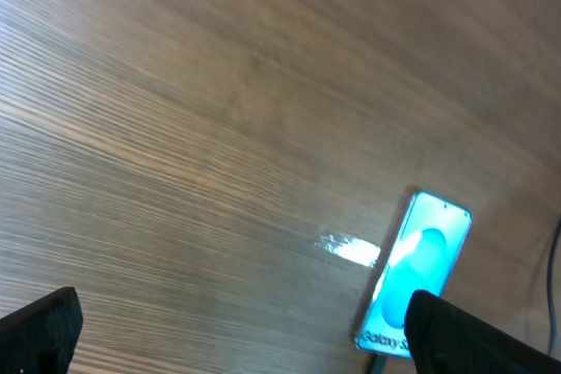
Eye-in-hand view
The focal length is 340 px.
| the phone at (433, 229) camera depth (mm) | 287 |
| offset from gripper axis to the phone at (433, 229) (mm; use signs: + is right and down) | 159, 86 |
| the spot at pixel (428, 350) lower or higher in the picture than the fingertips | lower |
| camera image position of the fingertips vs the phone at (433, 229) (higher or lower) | lower |
